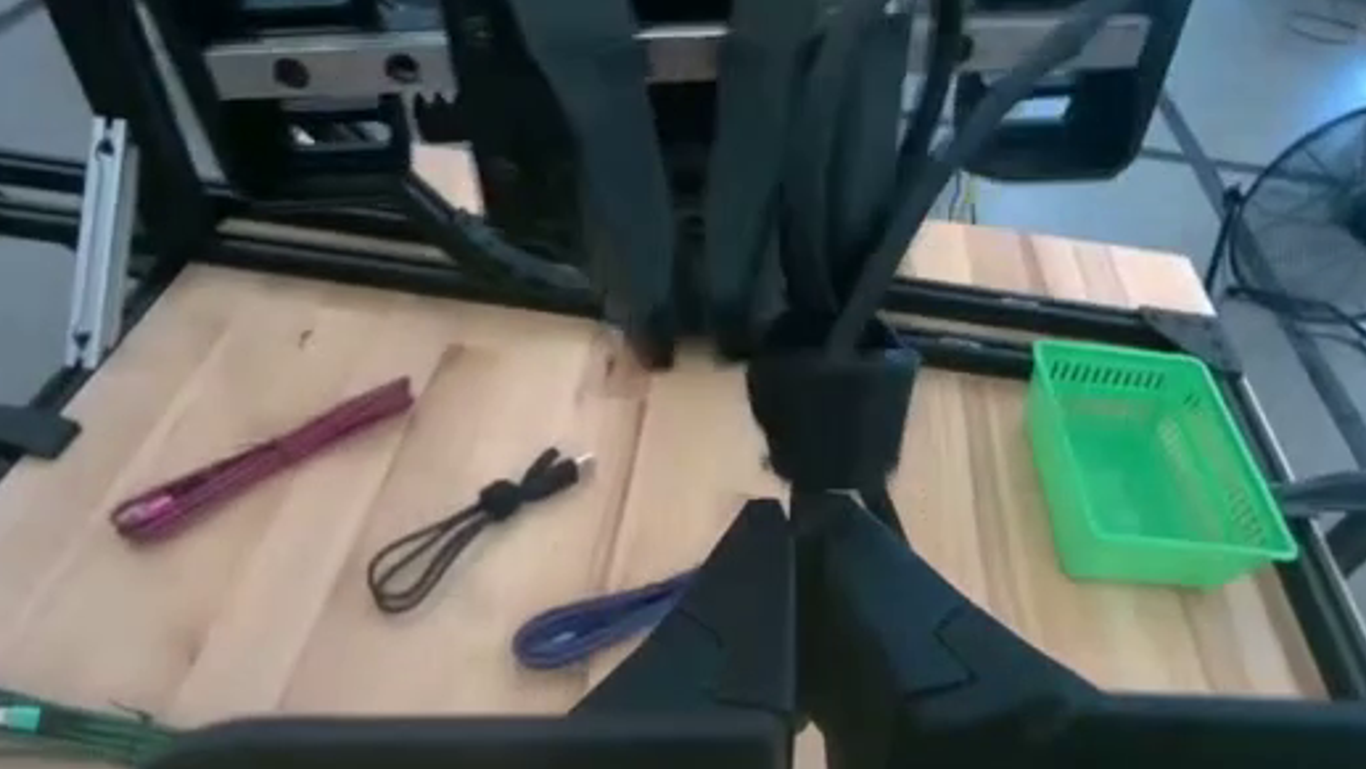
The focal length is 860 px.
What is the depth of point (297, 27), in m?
0.155
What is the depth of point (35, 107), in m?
2.225
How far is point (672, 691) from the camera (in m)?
0.061
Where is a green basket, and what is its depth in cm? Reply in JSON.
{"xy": [1158, 500], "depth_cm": 53.2}
